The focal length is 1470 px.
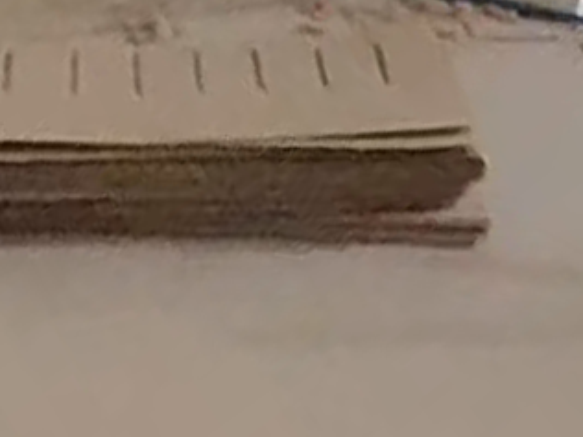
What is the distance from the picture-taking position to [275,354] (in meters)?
0.81

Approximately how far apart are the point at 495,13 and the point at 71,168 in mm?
403

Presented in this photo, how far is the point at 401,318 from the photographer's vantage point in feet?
2.68

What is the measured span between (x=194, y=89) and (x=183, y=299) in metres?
0.12

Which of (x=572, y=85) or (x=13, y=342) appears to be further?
(x=572, y=85)

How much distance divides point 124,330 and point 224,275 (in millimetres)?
61

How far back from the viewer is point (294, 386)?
0.81 meters

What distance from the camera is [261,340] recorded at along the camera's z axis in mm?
806

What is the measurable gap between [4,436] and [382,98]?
278 mm

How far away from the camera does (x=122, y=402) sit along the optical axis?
2.629ft

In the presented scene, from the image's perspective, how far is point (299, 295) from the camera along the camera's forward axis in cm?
81.0

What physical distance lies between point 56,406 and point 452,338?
8.64 inches

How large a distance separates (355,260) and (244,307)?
6.6 cm

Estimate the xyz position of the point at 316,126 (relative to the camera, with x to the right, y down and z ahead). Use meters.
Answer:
(0.014, -0.051, 0.821)

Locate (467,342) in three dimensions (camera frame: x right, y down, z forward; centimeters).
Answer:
(9.8, 6.9, 81.8)

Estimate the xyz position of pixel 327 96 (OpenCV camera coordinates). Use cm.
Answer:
(2.0, -6.9, 83.6)

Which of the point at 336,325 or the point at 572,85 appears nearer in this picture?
the point at 336,325

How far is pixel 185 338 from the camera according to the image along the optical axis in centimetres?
80.1

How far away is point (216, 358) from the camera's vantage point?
80.4cm

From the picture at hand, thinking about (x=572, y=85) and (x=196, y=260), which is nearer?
(x=196, y=260)

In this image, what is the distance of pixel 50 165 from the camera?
77.6 cm
